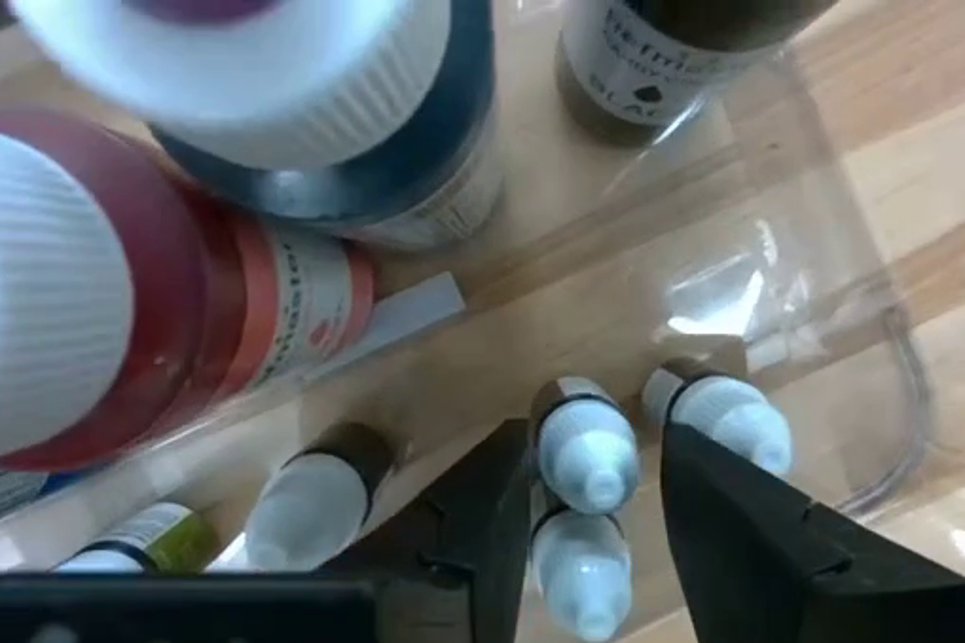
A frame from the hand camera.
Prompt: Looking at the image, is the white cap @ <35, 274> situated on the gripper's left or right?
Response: left

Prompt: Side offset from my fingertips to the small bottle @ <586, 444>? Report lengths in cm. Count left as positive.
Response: 0.4

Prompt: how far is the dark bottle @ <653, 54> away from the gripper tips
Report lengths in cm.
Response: 6.5

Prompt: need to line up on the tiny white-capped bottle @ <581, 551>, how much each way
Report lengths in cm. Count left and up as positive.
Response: [0.5, -1.1]

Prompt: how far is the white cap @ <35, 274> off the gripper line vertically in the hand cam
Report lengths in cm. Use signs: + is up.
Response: 4.5

